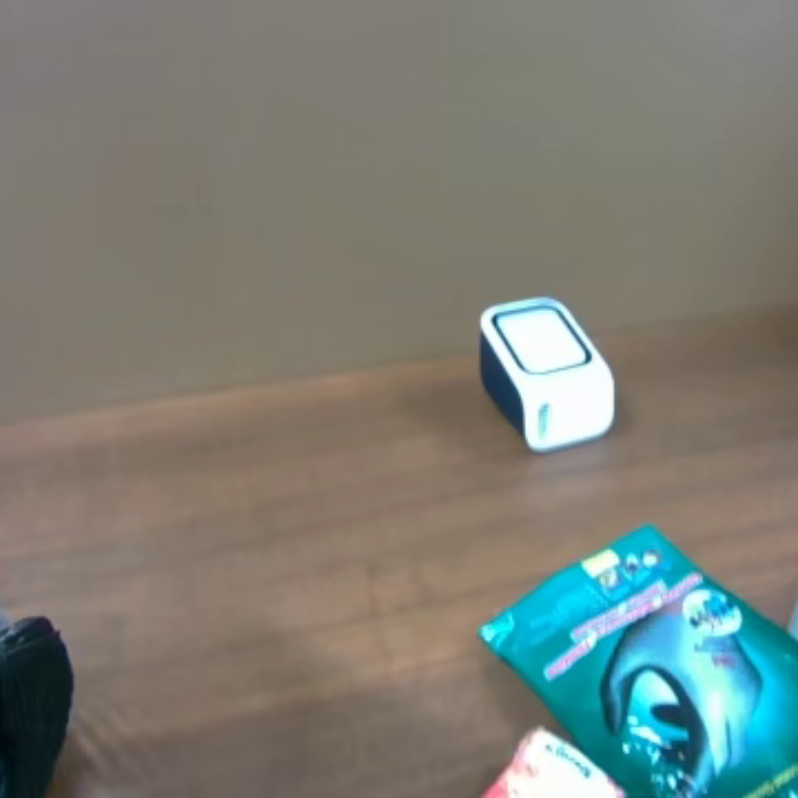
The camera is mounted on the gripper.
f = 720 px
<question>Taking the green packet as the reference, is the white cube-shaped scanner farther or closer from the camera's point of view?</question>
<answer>Farther.</answer>
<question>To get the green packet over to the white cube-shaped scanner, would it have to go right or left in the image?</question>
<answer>Left.</answer>
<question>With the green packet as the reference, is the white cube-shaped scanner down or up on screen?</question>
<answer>Up.</answer>
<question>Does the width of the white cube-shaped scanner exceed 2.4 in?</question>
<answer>Yes.</answer>
